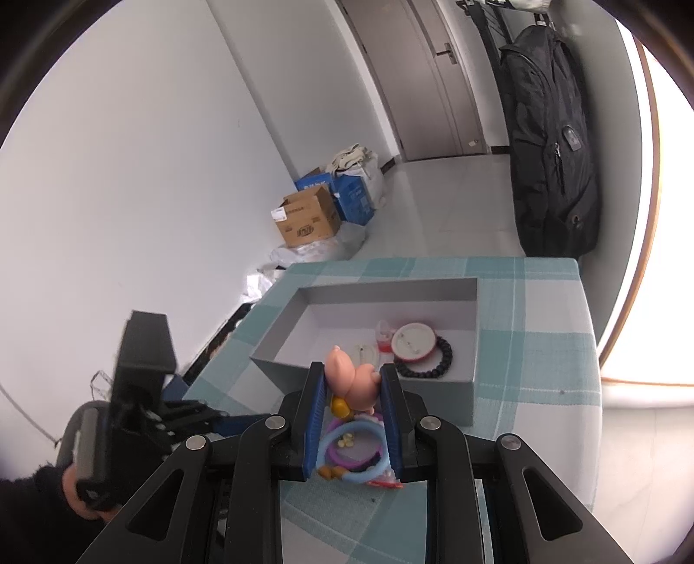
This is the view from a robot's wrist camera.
| distance from camera to the hanging backpack (millimeters) | 260 |
| line length the point at (356, 185) to the point at (137, 398) (millimeters) | 1498 |
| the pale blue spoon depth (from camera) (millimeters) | pale blue spoon not found |
| range the point at (520, 235) to the point at (198, 216) (millimeters) | 1143 |
